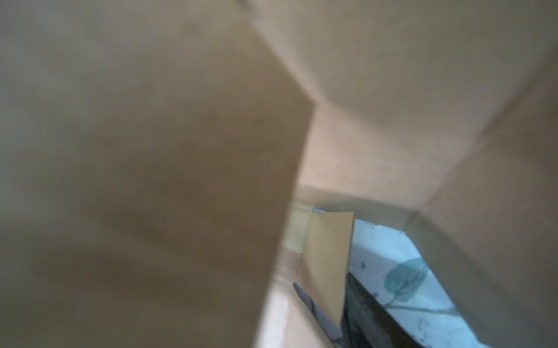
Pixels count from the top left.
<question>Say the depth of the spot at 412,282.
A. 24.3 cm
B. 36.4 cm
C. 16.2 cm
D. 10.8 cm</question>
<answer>D</answer>
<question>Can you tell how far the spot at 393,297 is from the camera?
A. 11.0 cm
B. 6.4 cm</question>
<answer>A</answer>
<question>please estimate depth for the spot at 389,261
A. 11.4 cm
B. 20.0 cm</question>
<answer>A</answer>
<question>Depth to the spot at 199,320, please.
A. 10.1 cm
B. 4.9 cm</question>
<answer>B</answer>
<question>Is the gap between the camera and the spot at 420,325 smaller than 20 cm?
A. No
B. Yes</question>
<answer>B</answer>
